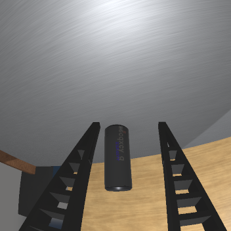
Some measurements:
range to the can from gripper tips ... 19.3 cm
